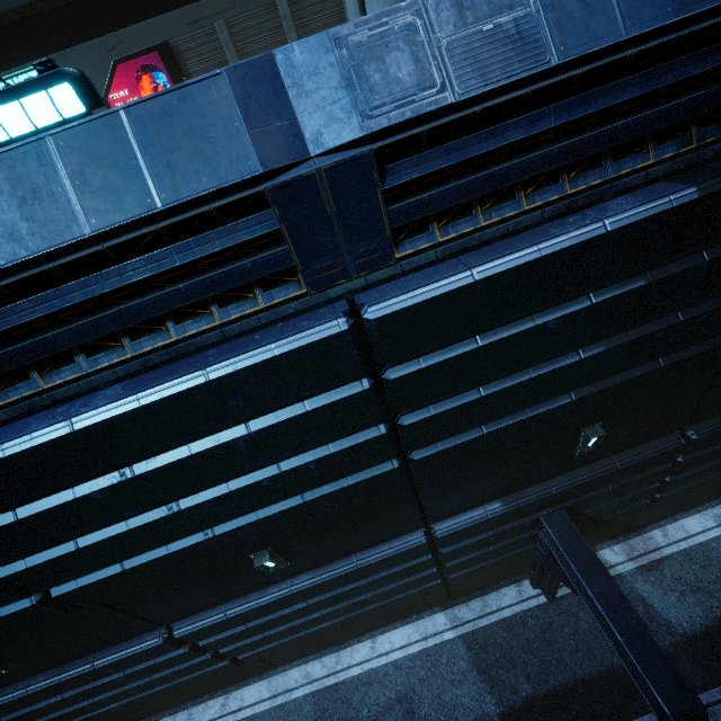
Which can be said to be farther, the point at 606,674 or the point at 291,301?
the point at 606,674

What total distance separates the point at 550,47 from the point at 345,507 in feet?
20.5

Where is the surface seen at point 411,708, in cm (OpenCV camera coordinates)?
(145, 985, 1022)

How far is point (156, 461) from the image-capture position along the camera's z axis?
438cm

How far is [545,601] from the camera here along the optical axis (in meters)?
11.1

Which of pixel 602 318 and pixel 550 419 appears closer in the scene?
pixel 602 318

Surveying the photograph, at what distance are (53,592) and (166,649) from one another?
12.1 feet

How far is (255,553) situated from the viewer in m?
6.69

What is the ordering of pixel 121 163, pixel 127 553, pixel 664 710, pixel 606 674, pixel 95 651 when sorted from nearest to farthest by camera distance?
pixel 121 163, pixel 127 553, pixel 664 710, pixel 95 651, pixel 606 674

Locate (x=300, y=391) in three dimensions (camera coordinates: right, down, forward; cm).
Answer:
(-70, 36, 418)

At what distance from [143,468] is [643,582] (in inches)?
550

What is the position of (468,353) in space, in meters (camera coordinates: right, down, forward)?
(1.33, -0.09, 4.45)

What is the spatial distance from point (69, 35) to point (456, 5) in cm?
1383

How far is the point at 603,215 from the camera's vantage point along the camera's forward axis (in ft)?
12.8

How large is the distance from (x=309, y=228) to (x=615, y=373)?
16.6ft

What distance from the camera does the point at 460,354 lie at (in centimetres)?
443

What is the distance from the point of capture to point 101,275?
3.36 m

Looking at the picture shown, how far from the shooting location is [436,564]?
9.05 meters

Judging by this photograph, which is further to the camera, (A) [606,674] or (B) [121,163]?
(A) [606,674]

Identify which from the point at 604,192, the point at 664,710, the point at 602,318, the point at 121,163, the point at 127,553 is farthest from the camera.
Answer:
the point at 664,710

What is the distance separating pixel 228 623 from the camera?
788 centimetres

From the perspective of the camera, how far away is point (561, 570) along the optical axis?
323 inches

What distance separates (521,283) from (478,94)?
1.85m
